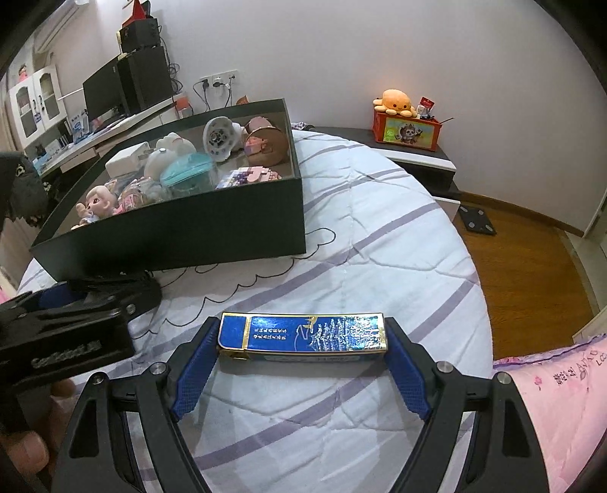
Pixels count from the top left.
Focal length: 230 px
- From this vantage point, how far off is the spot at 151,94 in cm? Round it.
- 83 centimeters.
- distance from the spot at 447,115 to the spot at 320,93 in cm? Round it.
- 74 centimeters.
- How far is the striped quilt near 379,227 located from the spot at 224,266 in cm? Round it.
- 11 centimeters.
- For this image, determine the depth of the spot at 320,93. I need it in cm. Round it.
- 102 centimeters.
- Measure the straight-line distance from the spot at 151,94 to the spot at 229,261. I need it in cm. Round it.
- 134 centimeters.
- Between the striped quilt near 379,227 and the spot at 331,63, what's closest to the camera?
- The striped quilt near 379,227.
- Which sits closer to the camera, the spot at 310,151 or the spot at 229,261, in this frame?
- The spot at 229,261.
